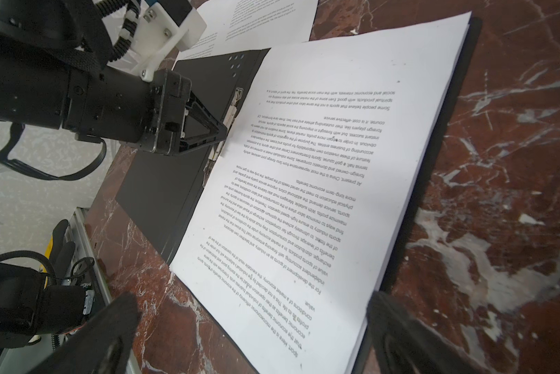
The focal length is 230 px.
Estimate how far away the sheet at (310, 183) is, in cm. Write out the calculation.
Actual size ≈ 30.0 cm
Edges: (244, 353), (369, 33)
Size in pixels = √((369 − 244)² + (353 − 33)²) = 344 px
Distance from the camera = focal length × actual size ÷ size in pixels = 230 × 30.0 ÷ 344 = 20.1 cm
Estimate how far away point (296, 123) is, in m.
0.247
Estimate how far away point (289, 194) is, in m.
0.224
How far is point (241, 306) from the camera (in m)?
0.217
